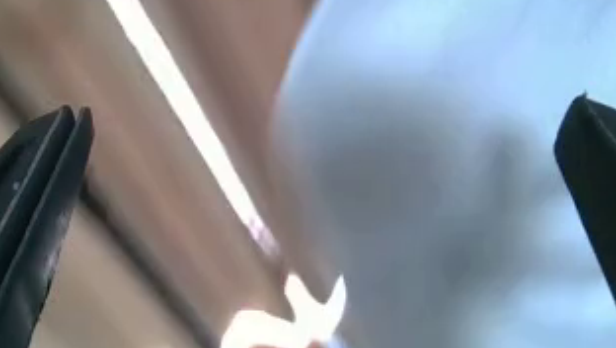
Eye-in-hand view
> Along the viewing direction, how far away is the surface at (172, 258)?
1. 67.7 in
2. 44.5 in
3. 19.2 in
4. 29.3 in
2. 44.5 in
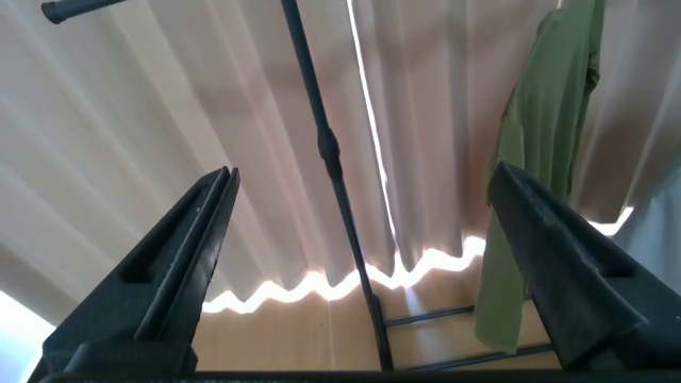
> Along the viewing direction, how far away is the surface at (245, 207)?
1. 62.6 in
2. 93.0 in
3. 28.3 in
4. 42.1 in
4. 42.1 in
